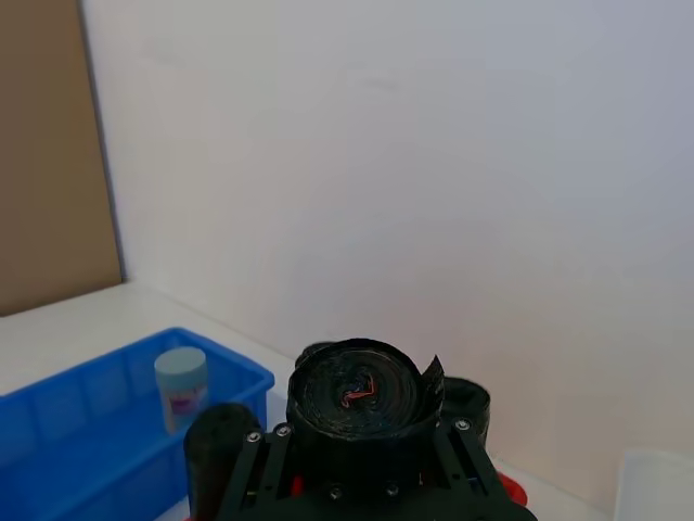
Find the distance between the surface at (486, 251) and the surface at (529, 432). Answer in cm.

17.6

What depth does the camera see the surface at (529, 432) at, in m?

0.395

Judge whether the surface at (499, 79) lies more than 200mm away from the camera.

yes

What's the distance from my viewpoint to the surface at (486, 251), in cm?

37.5

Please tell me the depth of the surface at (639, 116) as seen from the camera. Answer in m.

0.284

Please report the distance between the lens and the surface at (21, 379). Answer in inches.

21.2

